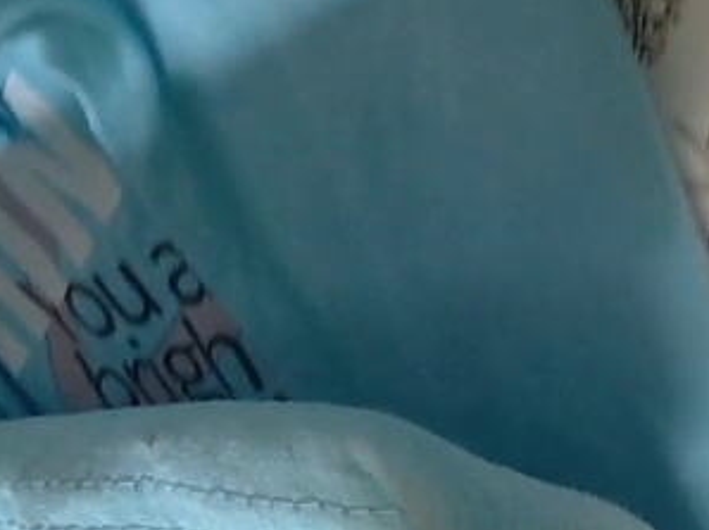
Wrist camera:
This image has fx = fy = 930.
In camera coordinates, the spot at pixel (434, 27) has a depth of 12.2 cm.
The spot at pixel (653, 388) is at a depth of 13.0 cm.
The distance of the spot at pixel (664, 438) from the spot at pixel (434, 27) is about 6.8 cm.
